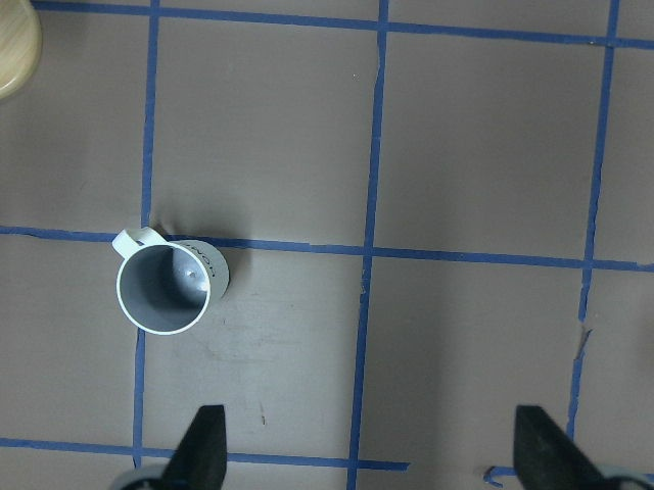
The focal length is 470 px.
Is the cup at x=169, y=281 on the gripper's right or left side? left
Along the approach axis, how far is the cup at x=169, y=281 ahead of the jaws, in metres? 0.358
